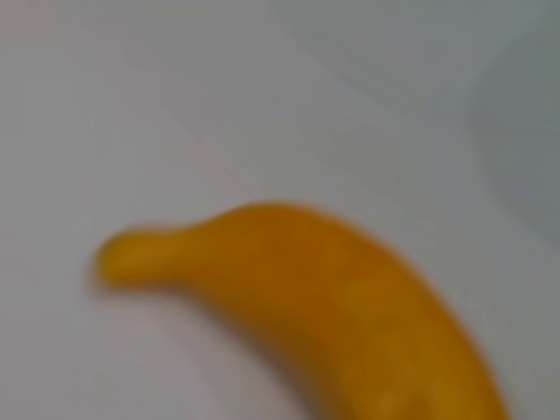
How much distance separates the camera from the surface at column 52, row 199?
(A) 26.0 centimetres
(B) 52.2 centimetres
A
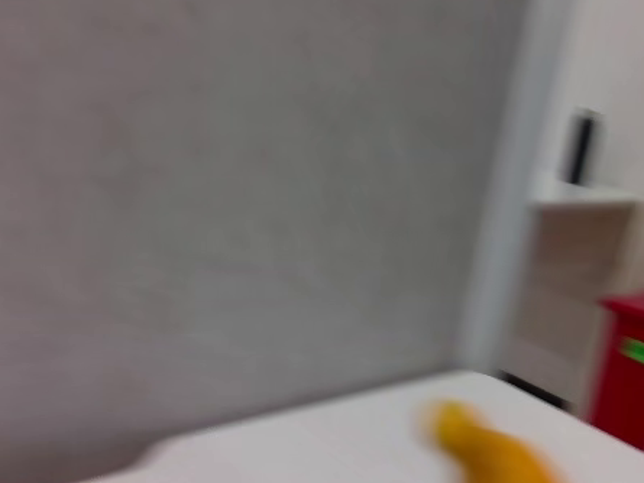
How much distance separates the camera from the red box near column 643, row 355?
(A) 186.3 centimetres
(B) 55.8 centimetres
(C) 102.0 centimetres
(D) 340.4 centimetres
A
